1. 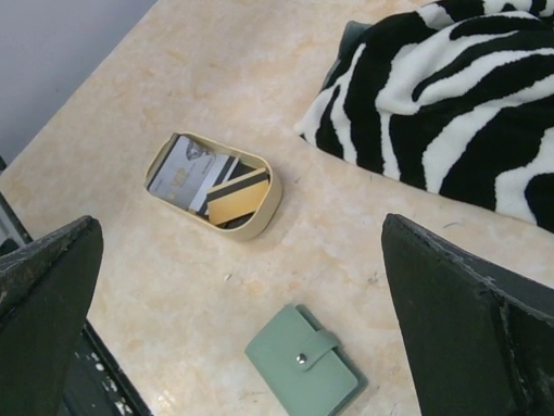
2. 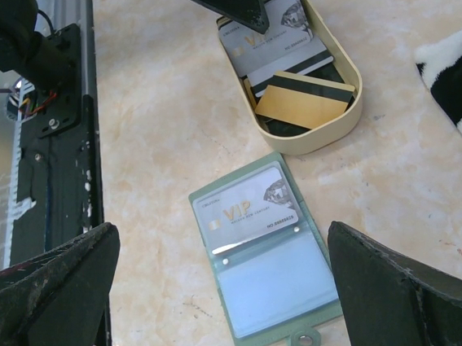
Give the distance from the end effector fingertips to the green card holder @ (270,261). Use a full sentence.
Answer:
The separation between the fingertips and the green card holder @ (270,261) measures 17.0 centimetres.
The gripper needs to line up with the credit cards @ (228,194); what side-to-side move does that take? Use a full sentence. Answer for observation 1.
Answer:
The sideways correction needed to align the end effector with the credit cards @ (228,194) is 2.8 centimetres to the left.
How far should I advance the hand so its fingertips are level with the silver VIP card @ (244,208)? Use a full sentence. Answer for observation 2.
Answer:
Along the tool axis, the silver VIP card @ (244,208) sits beyond the tool tip by 11.2 centimetres.
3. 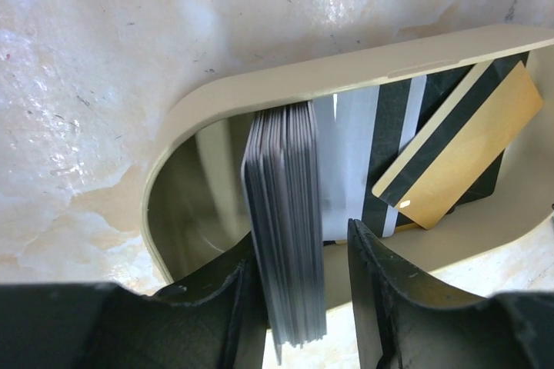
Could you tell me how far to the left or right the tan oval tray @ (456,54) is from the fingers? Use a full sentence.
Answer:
The off-center distance of the tan oval tray @ (456,54) from the gripper centerline is 5.0 centimetres to the right.
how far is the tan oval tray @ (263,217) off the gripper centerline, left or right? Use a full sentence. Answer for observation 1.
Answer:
The lateral offset of the tan oval tray @ (263,217) from the gripper fingertips is 1.5 centimetres to the right.
